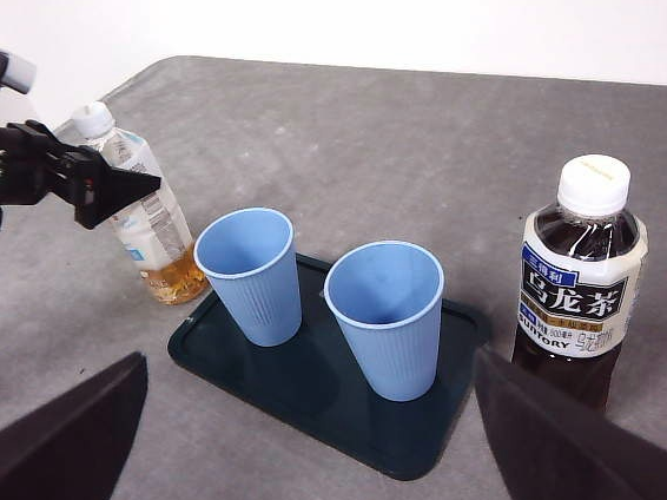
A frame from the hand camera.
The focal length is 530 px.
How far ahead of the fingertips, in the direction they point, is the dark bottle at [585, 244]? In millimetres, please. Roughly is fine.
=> Approximately 144 millimeters.
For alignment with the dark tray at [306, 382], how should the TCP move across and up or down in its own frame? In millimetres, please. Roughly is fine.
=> 3 millimeters left, 201 millimeters down.
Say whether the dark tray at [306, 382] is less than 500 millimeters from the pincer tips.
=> Yep.
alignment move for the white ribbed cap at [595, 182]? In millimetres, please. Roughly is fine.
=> 138 millimeters right, 4 millimeters up.
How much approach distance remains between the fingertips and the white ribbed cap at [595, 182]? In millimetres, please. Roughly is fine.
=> Approximately 148 millimeters.
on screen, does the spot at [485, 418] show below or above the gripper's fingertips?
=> Below.
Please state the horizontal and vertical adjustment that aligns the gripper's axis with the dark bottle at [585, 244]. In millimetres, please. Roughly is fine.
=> 137 millimeters right, 27 millimeters down.
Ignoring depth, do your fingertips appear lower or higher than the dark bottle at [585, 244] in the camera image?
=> Lower.
